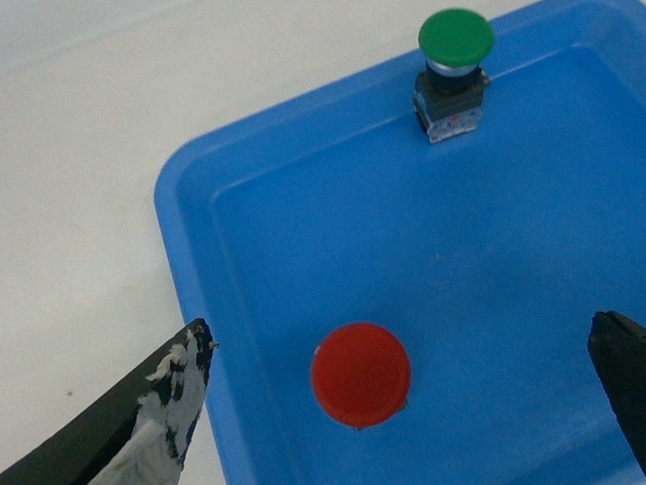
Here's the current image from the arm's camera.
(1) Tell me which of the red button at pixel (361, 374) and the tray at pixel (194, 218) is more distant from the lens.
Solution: the tray
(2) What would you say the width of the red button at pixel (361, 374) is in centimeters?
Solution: roughly 3.8 cm
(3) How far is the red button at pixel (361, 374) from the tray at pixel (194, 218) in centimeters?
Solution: roughly 15.0 cm
